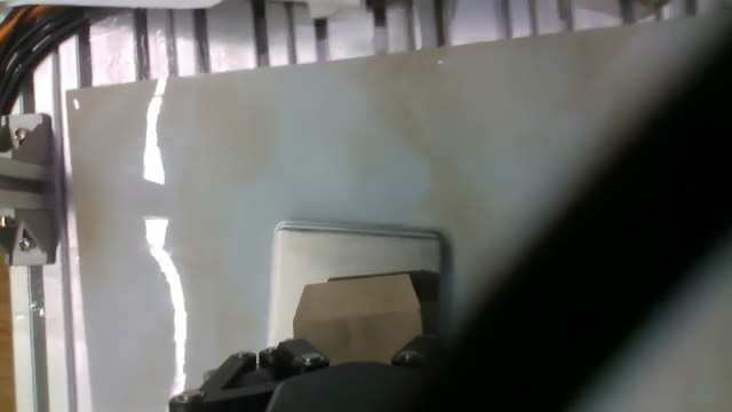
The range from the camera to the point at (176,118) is 14 inches.
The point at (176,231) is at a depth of 13 inches.
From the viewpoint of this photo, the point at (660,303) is 13 inches away.
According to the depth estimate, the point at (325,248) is 13 inches from the camera.
